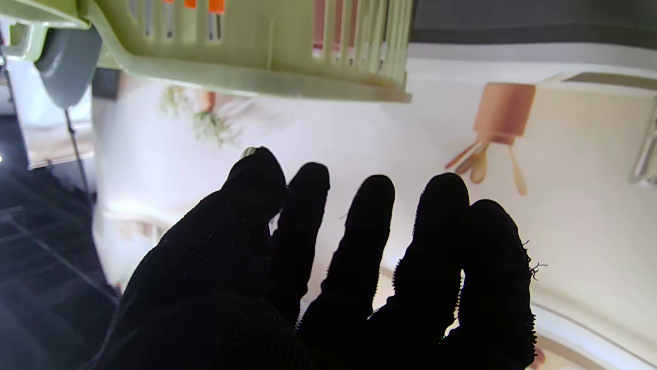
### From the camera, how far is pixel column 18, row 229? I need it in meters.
Somewhere near 3.132 m.

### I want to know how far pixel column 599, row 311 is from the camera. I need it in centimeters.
Roughly 40.1 cm from the viewpoint.

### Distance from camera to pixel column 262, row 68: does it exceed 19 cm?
Nope.

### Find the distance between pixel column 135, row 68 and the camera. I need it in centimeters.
17.8 cm or so.

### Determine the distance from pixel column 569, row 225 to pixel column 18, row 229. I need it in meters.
approx 4.687 m

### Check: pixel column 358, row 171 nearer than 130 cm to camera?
Yep.

